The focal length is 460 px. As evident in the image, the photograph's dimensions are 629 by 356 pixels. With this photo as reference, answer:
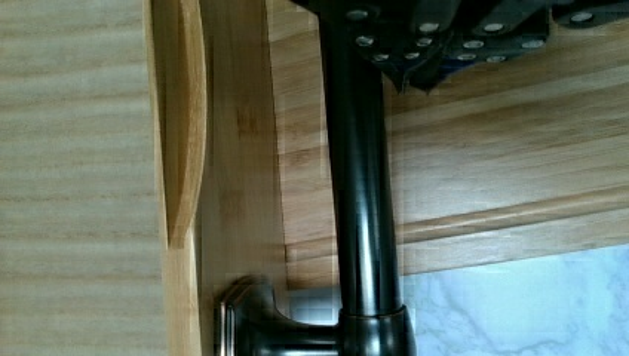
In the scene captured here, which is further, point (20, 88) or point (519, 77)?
point (20, 88)

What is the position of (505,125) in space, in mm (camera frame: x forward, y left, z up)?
(201, -80, 21)

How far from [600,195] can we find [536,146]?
1.26 inches

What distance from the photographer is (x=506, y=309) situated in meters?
0.206

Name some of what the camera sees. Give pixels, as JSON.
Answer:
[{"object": "dark bar handle", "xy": [364, 184]}]

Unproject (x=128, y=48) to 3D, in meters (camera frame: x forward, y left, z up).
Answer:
(0.234, 0.098, 0.064)

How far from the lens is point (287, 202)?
0.722ft

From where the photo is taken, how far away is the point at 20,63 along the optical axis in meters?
0.251

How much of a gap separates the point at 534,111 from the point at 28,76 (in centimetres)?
25.7

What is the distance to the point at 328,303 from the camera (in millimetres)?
214

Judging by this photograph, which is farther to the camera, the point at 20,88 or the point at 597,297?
the point at 20,88

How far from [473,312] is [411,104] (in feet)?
0.324

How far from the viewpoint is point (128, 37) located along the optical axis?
0.769 feet

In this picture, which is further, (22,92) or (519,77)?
(22,92)

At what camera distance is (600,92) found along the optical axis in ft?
0.630

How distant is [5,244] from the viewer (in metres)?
0.251

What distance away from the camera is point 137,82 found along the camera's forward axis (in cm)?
23.3

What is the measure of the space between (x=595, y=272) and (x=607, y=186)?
0.125ft
